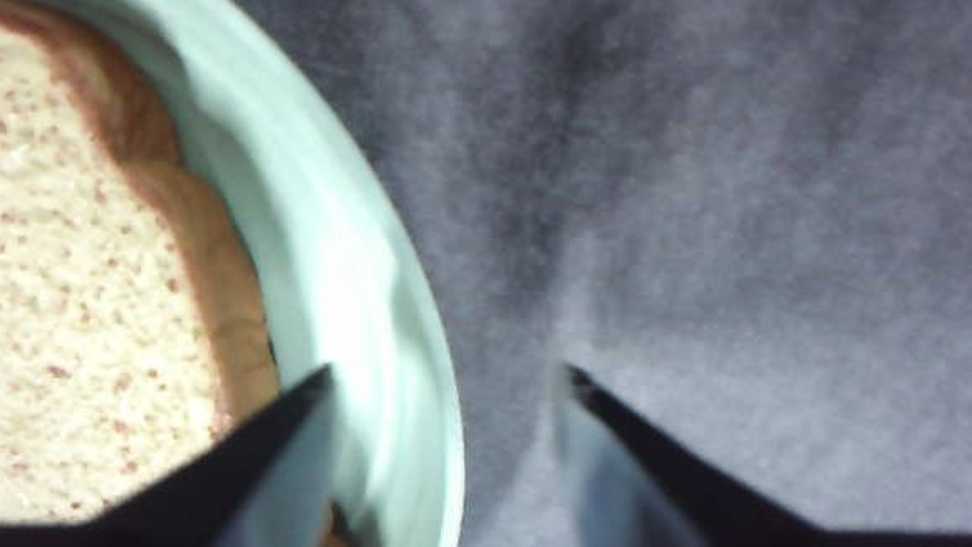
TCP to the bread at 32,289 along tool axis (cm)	1.8
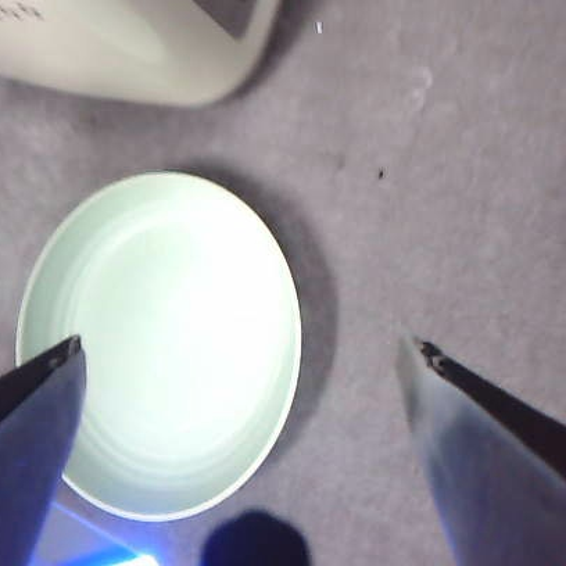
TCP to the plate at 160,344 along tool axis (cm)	21.7
